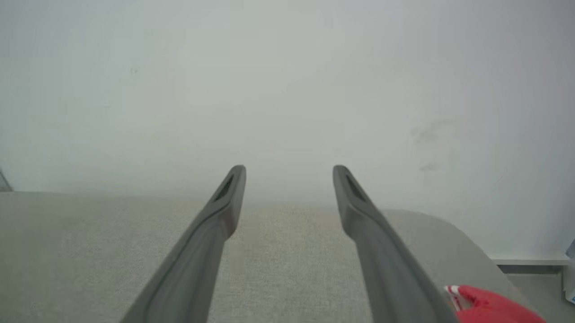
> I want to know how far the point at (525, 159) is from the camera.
21.6 in
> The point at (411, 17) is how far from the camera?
17.8 in
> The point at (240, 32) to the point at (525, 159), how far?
30.9 in
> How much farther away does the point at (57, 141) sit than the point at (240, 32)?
6.1 in
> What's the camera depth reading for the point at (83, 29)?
20.1 in
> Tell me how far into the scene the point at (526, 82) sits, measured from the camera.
18.9 in
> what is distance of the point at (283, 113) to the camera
21.6 in
